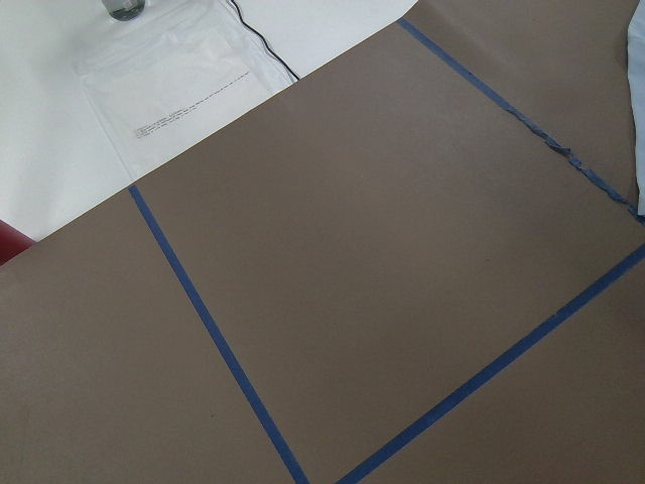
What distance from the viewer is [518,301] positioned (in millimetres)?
436

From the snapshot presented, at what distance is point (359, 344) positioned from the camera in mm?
440

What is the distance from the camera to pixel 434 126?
0.532m

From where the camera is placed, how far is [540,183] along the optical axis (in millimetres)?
484

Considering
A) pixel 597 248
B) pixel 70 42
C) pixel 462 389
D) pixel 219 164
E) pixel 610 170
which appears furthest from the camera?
pixel 70 42

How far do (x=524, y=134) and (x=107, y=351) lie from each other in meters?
0.494

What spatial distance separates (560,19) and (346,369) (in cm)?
49.7

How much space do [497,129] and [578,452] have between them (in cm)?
32.8

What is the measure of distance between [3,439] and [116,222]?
0.792ft

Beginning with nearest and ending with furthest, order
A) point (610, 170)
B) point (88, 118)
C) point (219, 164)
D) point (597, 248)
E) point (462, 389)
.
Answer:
point (462, 389) < point (597, 248) < point (610, 170) < point (219, 164) < point (88, 118)

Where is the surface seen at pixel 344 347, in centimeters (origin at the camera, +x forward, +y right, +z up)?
(44.1, 2.0, -9.6)

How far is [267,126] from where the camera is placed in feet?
1.856

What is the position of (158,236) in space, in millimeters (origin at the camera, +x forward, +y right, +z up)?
(521, -183, 9)

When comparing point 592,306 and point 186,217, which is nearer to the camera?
point 592,306

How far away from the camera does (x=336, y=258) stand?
48.0 centimetres

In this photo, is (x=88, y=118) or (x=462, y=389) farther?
(x=88, y=118)

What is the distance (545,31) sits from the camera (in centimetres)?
56.9

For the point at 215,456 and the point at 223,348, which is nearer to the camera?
the point at 215,456

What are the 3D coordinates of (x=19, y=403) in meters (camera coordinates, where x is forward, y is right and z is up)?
(0.461, -0.300, -0.157)

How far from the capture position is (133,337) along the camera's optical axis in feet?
1.555

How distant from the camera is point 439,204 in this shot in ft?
1.608

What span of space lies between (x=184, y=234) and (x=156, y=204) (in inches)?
2.27
